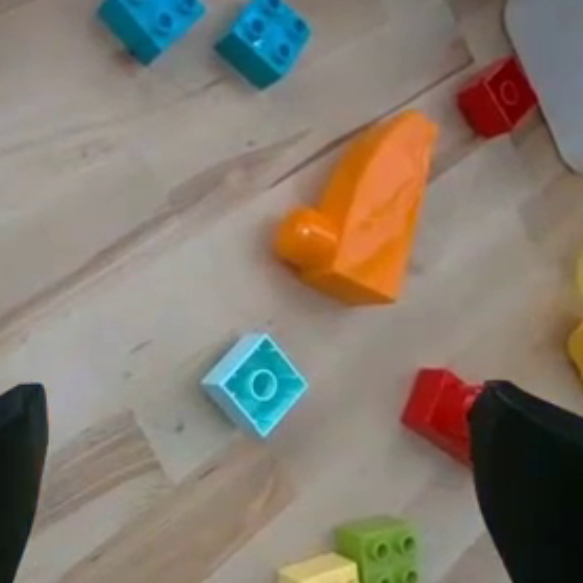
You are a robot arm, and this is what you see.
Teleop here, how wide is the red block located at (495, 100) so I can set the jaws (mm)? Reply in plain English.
The true width of the red block located at (495, 100) is 41 mm.
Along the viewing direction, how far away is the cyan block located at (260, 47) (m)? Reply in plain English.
The distance between the lens and the cyan block located at (260, 47) is 0.310 m.
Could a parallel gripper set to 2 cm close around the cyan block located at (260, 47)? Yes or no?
no
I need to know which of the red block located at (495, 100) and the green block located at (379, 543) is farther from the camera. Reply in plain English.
Of the red block located at (495, 100) and the green block located at (379, 543), the one farther from the camera is the red block.
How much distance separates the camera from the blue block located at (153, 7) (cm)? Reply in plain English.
The camera sees the blue block located at (153, 7) at a depth of 28.9 cm.
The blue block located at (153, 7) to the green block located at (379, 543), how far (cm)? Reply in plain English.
Measured in 3D, the distance from the blue block located at (153, 7) to the green block located at (379, 543) is 25.9 cm.
